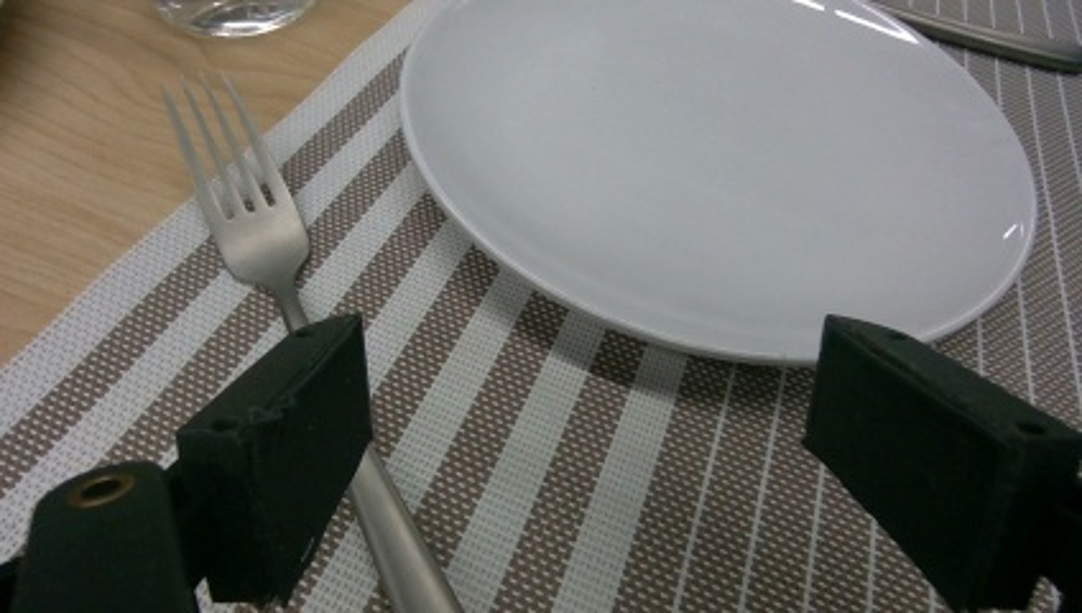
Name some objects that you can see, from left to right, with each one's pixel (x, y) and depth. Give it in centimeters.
1. silver fork: [251, 215], 15.8 cm
2. striped placemat: [549, 458], 12.8 cm
3. white plate: [715, 177], 18.1 cm
4. silver knife: [1037, 52], 24.4 cm

